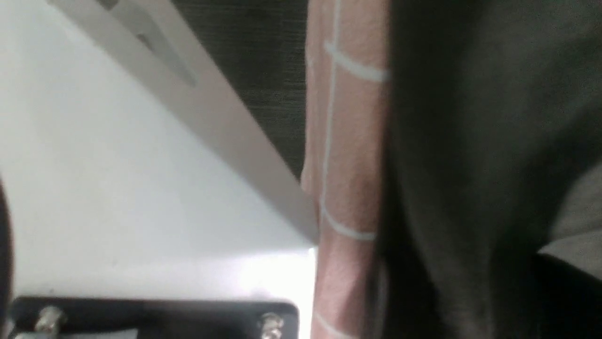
Input: Taking 70 millimetres as the threshold, is the point at [2, 306] beyond it from the camera?
Output: yes
Input: How far are the point at [251, 299] and the point at [323, 290] from each other? Report lengths in millimeters. A rough figure will do.
Output: roughly 24 millimetres
Input: Let me know whether the point at [323, 290] is farther from the camera than 100 millimetres.
Output: yes
Input: How far off is the point at [251, 299] from whoever took this picture? Report lengths in millimeters. A rough figure will do.
Output: roughly 139 millimetres
